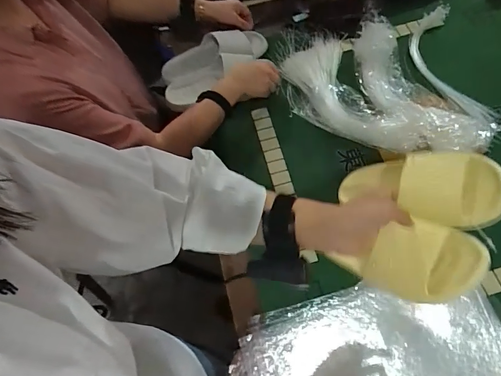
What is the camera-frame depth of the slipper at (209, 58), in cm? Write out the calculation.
Edges: (162, 68), (266, 41)
Actual span across the line of sight ≈ 26.8 cm
Span in pixels = √((266 − 162)² + (68 − 41)²) = 107 px
Focal length ≈ 360 px
Distance from the camera = focal length × actual span / span in pixels = 360 × 26.8 / 107 = 90.2 cm
